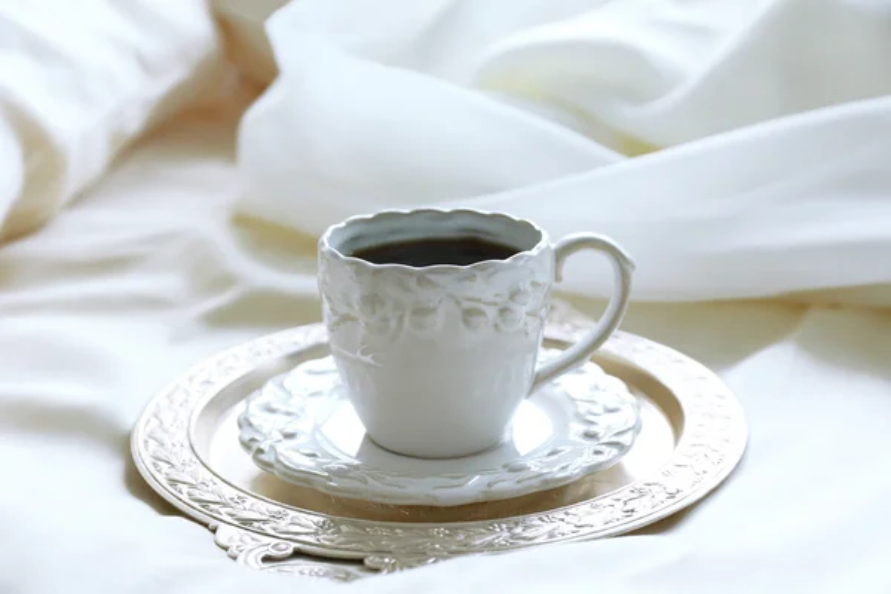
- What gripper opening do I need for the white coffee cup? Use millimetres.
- about 110 millimeters
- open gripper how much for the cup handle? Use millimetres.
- about 28 millimeters
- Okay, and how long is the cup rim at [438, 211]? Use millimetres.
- about 83 millimeters
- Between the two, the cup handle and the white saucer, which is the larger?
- the white saucer
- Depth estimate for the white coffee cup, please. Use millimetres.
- about 606 millimeters
